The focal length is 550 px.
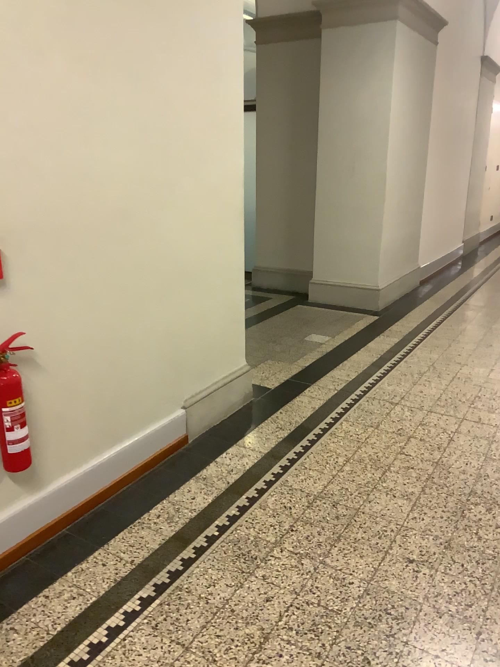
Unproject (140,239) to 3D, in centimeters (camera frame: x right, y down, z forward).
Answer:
(-51, -41, 262)

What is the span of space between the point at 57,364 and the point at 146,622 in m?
1.05

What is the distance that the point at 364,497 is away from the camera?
2.60 metres

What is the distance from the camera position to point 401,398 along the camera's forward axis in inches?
144

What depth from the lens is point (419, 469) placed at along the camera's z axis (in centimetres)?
283

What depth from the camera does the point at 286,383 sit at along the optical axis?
12.8 ft

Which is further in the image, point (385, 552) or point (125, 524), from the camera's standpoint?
point (125, 524)

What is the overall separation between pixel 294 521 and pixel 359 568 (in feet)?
1.24

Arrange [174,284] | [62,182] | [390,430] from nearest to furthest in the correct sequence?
[62,182]
[174,284]
[390,430]

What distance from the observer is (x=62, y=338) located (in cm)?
231

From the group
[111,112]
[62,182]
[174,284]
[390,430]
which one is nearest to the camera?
[62,182]

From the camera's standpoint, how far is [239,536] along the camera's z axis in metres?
2.35

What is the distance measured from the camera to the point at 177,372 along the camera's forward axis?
9.96 ft

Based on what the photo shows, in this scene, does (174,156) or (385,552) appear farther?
(174,156)

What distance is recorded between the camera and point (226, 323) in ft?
11.3

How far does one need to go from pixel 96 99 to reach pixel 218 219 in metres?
1.07

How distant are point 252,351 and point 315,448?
1544mm

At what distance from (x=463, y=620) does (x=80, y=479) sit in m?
1.64

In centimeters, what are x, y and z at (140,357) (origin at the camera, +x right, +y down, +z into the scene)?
(-54, 15, 275)

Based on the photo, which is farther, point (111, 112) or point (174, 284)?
point (174, 284)

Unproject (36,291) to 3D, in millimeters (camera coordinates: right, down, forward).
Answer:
(-829, -134, 2156)

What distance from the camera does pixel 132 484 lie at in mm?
2697

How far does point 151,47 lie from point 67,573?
2240mm
